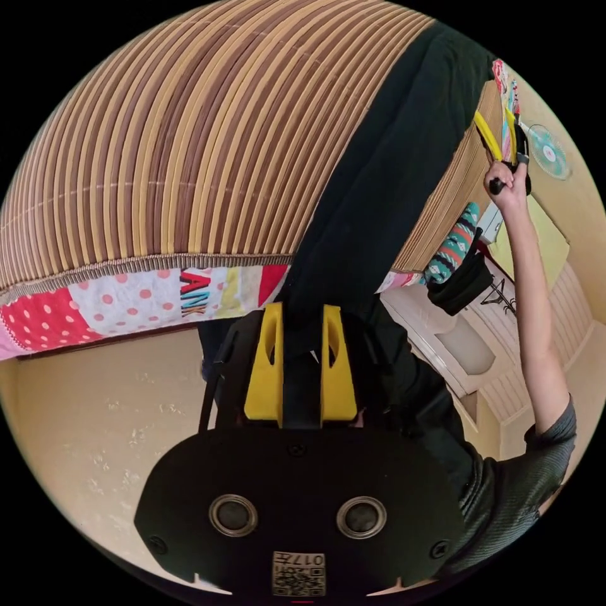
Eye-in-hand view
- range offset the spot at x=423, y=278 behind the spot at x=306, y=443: 78 centimetres
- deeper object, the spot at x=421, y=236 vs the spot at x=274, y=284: the spot at x=421, y=236
